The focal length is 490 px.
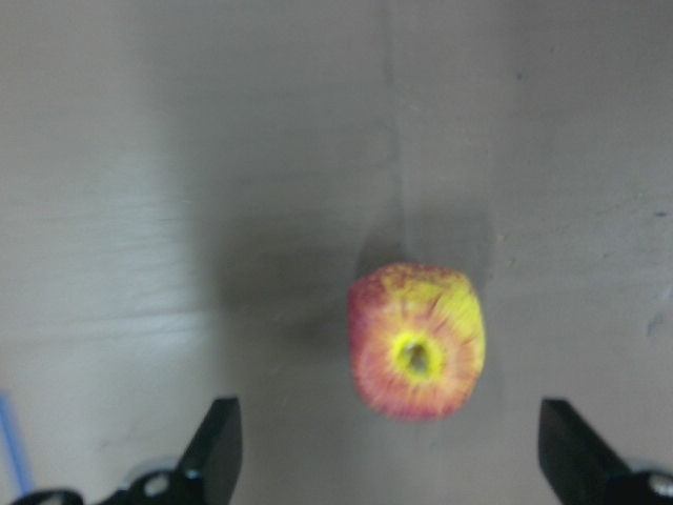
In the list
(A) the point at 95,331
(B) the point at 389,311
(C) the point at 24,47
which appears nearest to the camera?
(B) the point at 389,311

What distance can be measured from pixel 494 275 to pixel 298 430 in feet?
0.486

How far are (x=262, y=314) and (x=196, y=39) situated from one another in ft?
0.491

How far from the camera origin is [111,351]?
0.279 metres

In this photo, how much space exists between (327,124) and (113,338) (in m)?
0.171

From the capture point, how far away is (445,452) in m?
0.298

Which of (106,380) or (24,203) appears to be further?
(106,380)

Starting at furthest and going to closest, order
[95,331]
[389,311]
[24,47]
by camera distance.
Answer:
[95,331] > [24,47] > [389,311]

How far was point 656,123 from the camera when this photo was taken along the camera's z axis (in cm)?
26.5

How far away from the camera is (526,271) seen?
279 mm

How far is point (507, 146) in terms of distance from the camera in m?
0.265

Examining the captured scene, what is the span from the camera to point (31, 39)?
0.802ft

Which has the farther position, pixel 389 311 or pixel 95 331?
pixel 95 331

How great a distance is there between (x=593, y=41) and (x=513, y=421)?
0.220 metres

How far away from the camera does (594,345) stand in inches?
11.39

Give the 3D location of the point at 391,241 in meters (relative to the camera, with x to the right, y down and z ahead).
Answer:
(0.028, -0.006, 0.272)

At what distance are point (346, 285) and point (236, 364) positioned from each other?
7.9 centimetres

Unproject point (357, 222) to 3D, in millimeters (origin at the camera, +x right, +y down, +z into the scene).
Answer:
(9, -16, 269)

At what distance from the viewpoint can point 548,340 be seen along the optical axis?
287 mm

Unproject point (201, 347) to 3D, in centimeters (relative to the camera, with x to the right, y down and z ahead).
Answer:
(-8.0, 5.5, 28.0)

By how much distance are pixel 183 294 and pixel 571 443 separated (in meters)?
0.211

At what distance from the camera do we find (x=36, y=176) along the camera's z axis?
258 millimetres
